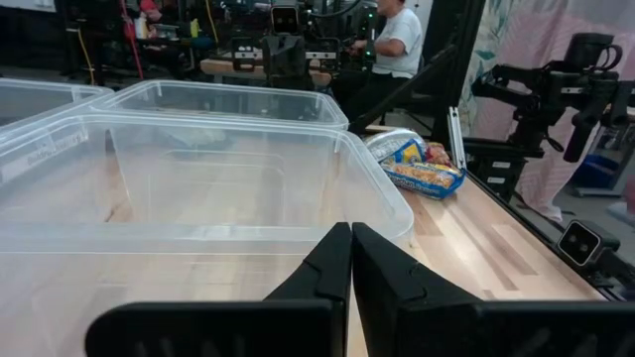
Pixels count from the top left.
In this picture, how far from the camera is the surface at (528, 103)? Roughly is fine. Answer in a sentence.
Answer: Measured from the camera, the surface at (528, 103) is 79 cm away.
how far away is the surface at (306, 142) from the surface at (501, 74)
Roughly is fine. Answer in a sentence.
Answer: The estimated distance from the surface at (306, 142) to the surface at (501, 74) is 69 cm.
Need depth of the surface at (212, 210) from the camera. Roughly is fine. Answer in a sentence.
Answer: The surface at (212, 210) has a depth from the camera of 35 cm.
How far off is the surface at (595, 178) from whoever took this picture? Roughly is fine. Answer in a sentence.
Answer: The estimated depth of the surface at (595, 178) from the camera is 334 cm.
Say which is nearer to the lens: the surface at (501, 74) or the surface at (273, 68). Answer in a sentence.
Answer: In the comparison between the surface at (501, 74) and the surface at (273, 68), the closer to the camera is the surface at (273, 68).
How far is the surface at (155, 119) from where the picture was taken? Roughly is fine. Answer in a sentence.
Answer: The range from the camera to the surface at (155, 119) is 29 cm.
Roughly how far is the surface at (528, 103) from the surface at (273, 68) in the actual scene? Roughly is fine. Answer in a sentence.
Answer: The straight-line distance between the surface at (528, 103) and the surface at (273, 68) is 64 cm.
